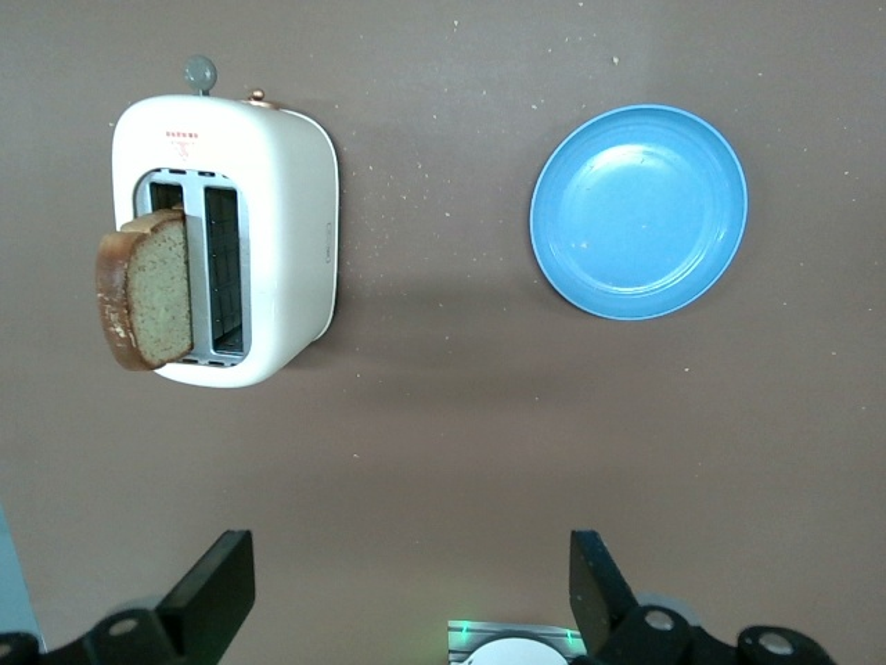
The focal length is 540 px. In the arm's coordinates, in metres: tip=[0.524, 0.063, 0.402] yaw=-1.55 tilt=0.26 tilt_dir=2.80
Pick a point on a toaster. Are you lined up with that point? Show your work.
Toaster: at (251, 166)
Where the gripper would land: (474, 269)
Offset right in the picture ≈ -0.151 m
Offset up in the picture ≈ 0.106 m
Picture right, in the arm's axes = (cos(yaw), sin(yaw)) = (cos(-1.55), sin(-1.55)) = (0.021, -1.000)
Picture up, in the arm's axes = (-sin(yaw), cos(yaw)) = (1.000, 0.021)
Move = offset right × picture right + offset up × picture up = -0.151 × (0.021, -1.000) + 0.106 × (1.000, 0.021) = (0.103, 0.153) m
Target = tip + move = (0.524, 0.063) + (0.103, 0.153) = (0.627, 0.216) m
Length of the move = √(0.103² + 0.153²) = 0.184 m
Lined up (within 0.02 m)? 0.184 ≥ 0.02, so no
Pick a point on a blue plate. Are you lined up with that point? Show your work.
Blue plate: at (638, 215)
Where the gripper would land: (474, 269)
Offset right in the picture ≈ 0.158 m
Offset up in the picture ≈ 0.054 m
Picture right, in the arm's axes = (cos(yaw), sin(yaw)) = (cos(-1.55), sin(-1.55)) = (0.021, -1.000)
Picture up, in the arm's axes = (-sin(yaw), cos(yaw)) = (1.000, 0.021)
Move = offset right × picture right + offset up × picture up = 0.158 × (0.021, -1.000) + 0.054 × (1.000, 0.021) = (0.057, -0.157) m
Target = tip + move = (0.524, 0.063) + (0.057, -0.157) = (0.581, -0.094) m
Length of the move = √(0.057² + (-0.157)²) = 0.167 m
Lined up (within 0.02 m)? 0.167 ≥ 0.02, so no
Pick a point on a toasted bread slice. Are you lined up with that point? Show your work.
Toasted bread slice: at (143, 287)
Where the gripper would land: (474, 269)
Offset right in the picture ≈ -0.210 m
Offset up in the picture ≈ 0.032 m, ignoring height (the point only appears below the landing spot because of the viewpoint)
Picture right, in the arm's axes = (cos(yaw), sin(yaw)) = (cos(-1.55), sin(-1.55)) = (0.021, -1.000)
Picture up, in the arm's axes = (-sin(yaw), cos(yaw)) = (1.000, 0.021)
Move = offset right × picture right + offset up × picture up = -0.210 × (0.021, -1.000) + 0.032 × (1.000, 0.021) = (0.028, 0.211) m
Target = tip + move = (0.524, 0.063) + (0.028, 0.211) = (0.552, 0.274) m
Length of the move = √(0.028² + 0.211²) = 0.213 m
Lined up (within 0.02 m)? 0.213 ≥ 0.02, so no
